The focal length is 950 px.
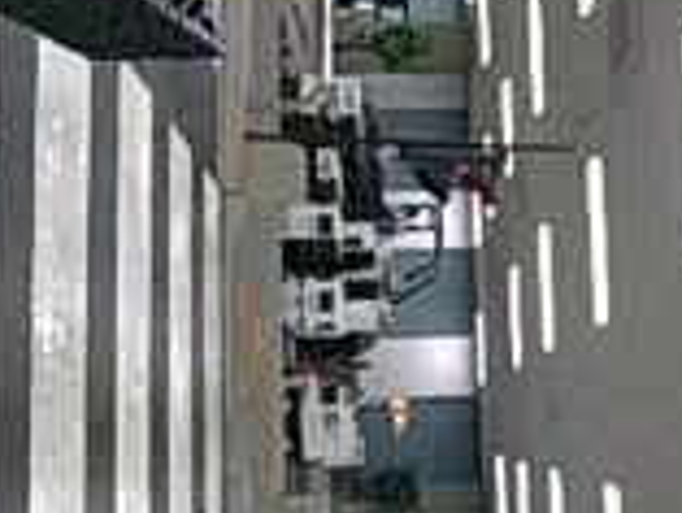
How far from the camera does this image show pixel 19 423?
10.527 ft

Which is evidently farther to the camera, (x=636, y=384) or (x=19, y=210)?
(x=636, y=384)

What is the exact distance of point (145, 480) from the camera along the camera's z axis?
15.223 ft

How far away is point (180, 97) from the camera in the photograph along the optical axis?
572.1 centimetres

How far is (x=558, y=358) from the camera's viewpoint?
831.6cm

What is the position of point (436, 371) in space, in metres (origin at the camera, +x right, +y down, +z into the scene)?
(1.300, 1.553, 12.756)

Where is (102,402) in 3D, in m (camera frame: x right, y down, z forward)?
(-0.914, 0.586, 4.045)

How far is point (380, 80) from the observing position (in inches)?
479.15

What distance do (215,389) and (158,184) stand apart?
1781 mm

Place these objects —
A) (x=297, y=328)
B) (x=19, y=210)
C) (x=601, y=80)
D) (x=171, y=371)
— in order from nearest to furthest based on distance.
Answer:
1. (x=19, y=210)
2. (x=171, y=371)
3. (x=601, y=80)
4. (x=297, y=328)

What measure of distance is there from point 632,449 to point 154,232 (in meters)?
3.181

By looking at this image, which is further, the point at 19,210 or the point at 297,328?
the point at 297,328

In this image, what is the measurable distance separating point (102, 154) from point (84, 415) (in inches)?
41.95

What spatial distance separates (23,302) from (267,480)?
14.911ft

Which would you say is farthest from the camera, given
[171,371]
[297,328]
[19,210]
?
[297,328]

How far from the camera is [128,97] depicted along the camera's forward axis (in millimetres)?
4616

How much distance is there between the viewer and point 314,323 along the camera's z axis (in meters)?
9.651

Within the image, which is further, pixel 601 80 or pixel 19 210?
pixel 601 80

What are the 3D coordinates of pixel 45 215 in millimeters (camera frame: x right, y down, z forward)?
(-959, -131, 3518)

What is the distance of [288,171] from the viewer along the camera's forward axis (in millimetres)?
7295

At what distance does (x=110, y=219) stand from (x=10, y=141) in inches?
40.96

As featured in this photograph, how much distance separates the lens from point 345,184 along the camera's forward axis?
10.356 m

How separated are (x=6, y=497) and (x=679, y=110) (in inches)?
143.42
